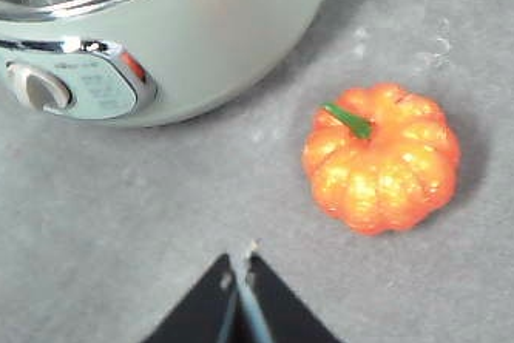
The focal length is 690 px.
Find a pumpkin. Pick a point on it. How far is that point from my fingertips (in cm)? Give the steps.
Where the fingertips would meet: at (238, 271), depth ≈ 13.4 cm
Pumpkin: at (382, 161), depth ≈ 36.3 cm
Forward = object depth − fingertip depth = 36.3 − 13.4 = 22.9 cm
Right of the fingertips ≈ 7.5 cm
Down from the fingertips ≈ -1.3 cm
Straight-line distance = √(forward² + right² + down²) = √(22.9² + 7.5² + (-1.3)²) = 24.1 cm
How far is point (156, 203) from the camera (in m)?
0.444
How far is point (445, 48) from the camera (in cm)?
43.5
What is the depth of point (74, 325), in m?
0.420
